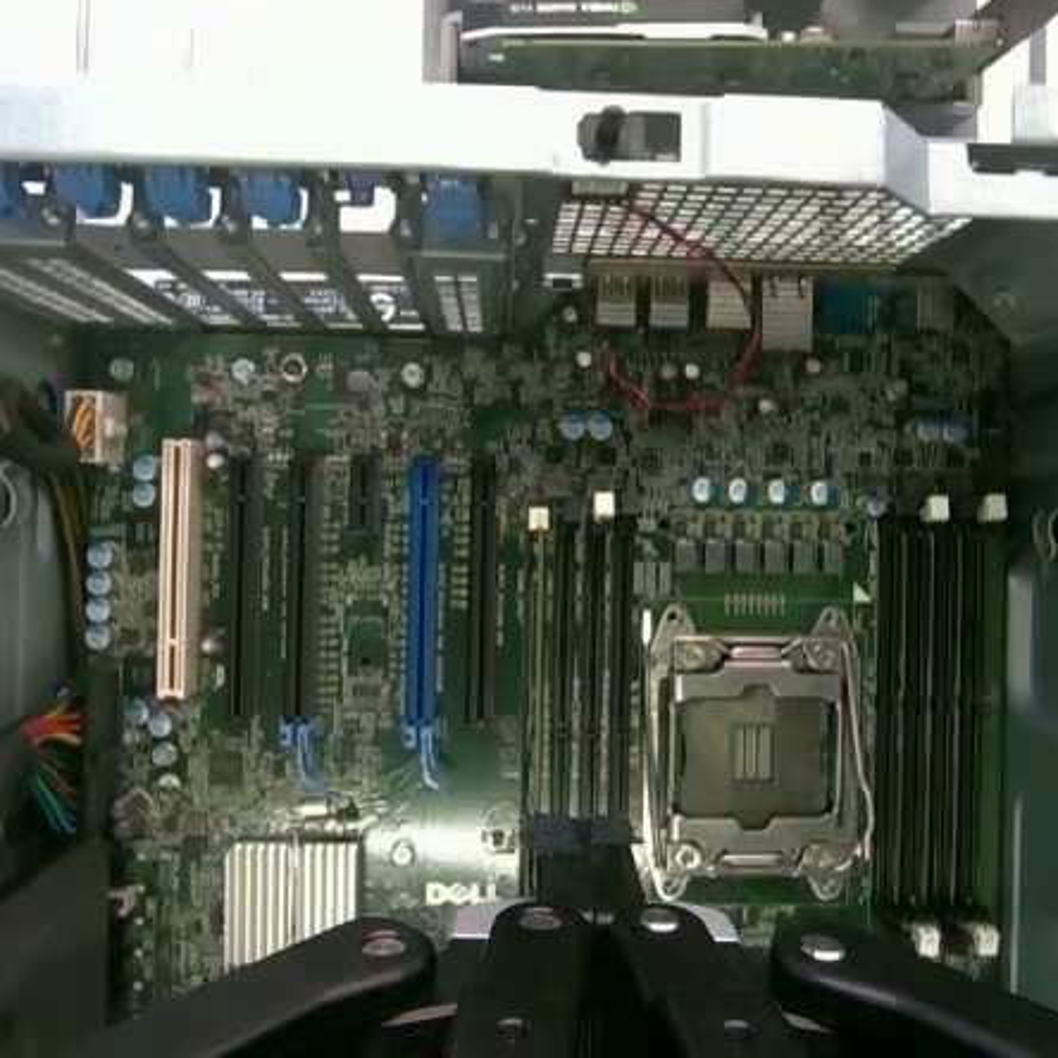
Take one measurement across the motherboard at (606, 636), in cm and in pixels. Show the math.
Physical size ≈ 31.9 cm
Opposite edges: (93, 669), (1001, 612)
Size in the image = √((1001 − 93)² + (669 − 612)²) = 910 px
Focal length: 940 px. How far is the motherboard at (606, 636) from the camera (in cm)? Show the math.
Depth = focal length × physical size / size in the image = 940 × 31.9 / 910 = 33.0 cm
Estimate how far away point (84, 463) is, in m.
0.319
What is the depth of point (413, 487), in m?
0.320
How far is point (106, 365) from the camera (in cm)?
32.5
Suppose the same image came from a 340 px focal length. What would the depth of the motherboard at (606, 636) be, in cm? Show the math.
Depth = focal length × physical size / size in the image = 340 × 31.9 / 910 = 11.9 cm
